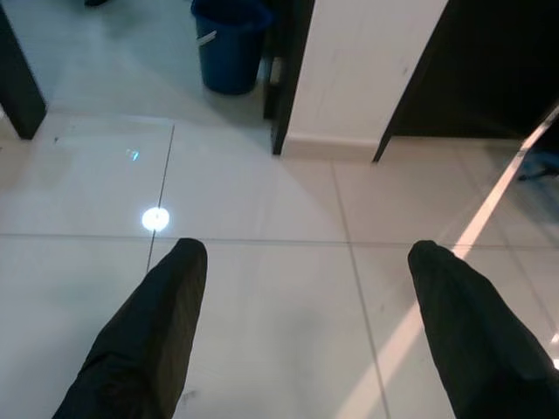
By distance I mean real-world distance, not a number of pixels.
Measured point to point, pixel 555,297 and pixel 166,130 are 125 cm apart.
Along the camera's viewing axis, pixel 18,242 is 82 cm out.
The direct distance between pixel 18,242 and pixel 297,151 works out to 78 cm.
